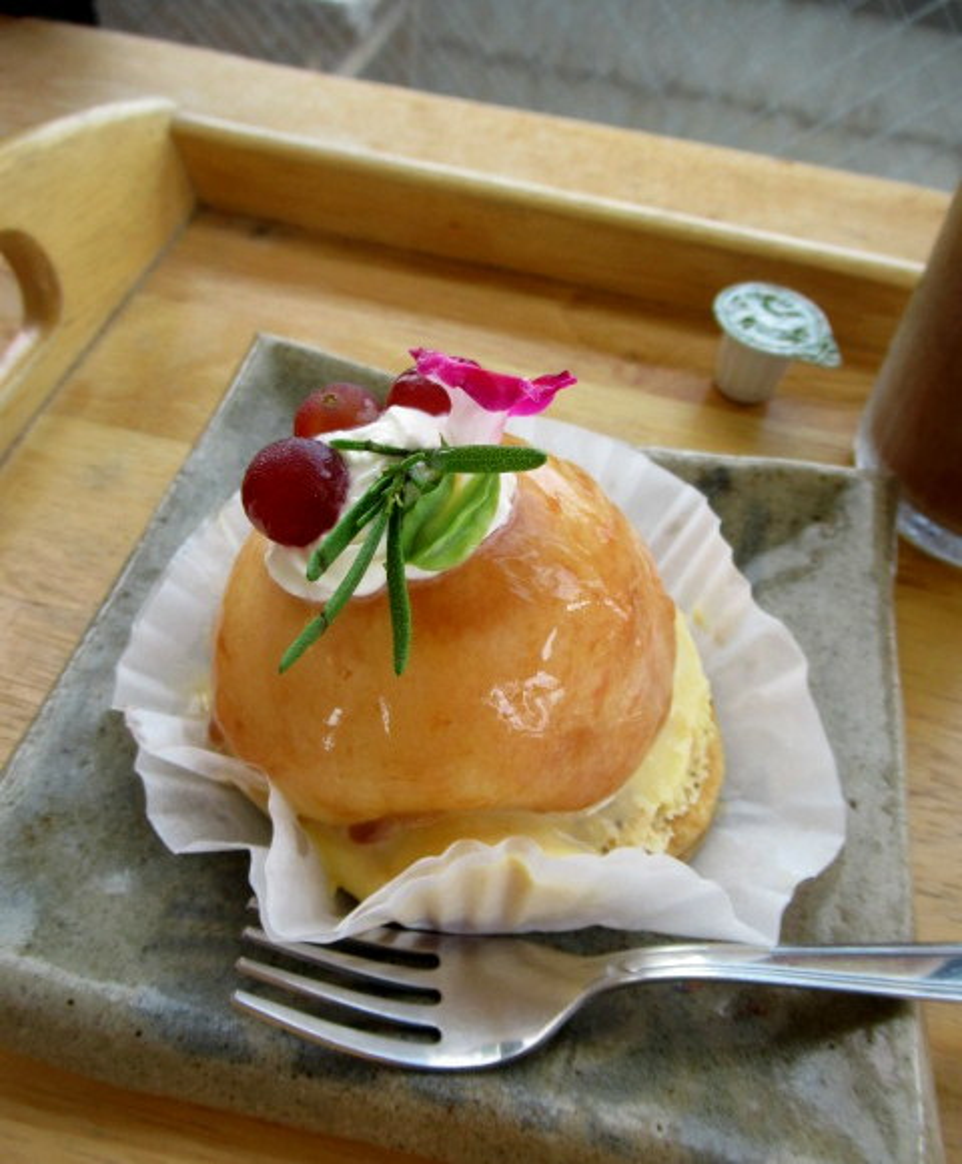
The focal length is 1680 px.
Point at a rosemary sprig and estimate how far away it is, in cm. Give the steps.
Pixel: (391, 523)
Opposite edges: (281, 670), (461, 445)
Apparent size = sqrt((461 - 281)^2 + (670 - 445)^2) = 288 px
Physical size ≈ 4.1 cm
Distance = focal length * physical size / apparent size = 1680 * 4.1 / 288 = 23.9 cm
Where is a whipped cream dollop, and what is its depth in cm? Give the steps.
Pixel: (359, 481)
Opposite edges: (291, 594), (457, 411)
Apparent size = sqrt((457 - 291)^2 + (594 - 411)^2) = 247 px
Physical size ≈ 3.7 cm
Distance = focal length * physical size / apparent size = 1680 * 3.7 / 247 = 25.2 cm
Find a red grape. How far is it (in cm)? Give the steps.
Pixel: (295, 489)
Opposite edges: (261, 531), (329, 445)
Apparent size = sqrt((329 - 261)^2 + (531 - 445)^2) = 110 px
Physical size ≈ 1.6 cm
Distance = focal length * physical size / apparent size = 1680 * 1.6 / 110 = 24.4 cm
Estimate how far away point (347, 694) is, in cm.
25.2
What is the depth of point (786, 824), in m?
0.283
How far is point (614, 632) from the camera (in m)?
0.260
